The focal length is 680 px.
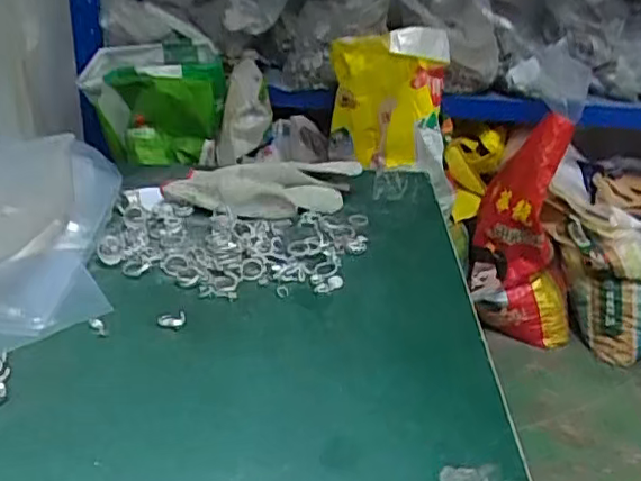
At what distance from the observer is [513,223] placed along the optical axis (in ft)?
5.50

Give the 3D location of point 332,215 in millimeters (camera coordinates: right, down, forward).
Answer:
(12, -26, 691)

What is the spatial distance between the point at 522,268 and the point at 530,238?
0.268 feet

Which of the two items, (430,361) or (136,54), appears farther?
(136,54)

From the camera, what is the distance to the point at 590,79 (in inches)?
68.84

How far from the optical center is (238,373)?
18.81 inches

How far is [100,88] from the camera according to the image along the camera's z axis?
1.65m

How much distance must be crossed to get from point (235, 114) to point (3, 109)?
75.2cm

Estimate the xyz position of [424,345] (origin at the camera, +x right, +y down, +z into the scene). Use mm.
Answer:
(78, 79, 512)

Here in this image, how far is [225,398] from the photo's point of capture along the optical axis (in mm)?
457

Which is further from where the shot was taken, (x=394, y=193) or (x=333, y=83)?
(x=333, y=83)

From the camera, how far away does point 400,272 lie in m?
0.61

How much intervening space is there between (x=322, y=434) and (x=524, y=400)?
4.399ft

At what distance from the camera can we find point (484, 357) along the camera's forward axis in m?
0.50

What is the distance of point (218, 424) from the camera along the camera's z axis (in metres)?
0.44

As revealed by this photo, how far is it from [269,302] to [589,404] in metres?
1.31

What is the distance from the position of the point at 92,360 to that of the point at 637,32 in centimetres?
175.4

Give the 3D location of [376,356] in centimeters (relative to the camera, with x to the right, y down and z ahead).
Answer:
(4.1, 8.6, 50.0)

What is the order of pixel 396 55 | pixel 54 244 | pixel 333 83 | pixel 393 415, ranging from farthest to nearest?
pixel 333 83, pixel 396 55, pixel 54 244, pixel 393 415

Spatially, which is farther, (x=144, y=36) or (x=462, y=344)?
(x=144, y=36)

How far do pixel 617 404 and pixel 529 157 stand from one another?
62.4 cm

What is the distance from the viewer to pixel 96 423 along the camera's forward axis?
42.8 centimetres

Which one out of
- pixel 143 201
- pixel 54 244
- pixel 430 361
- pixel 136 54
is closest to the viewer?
pixel 430 361
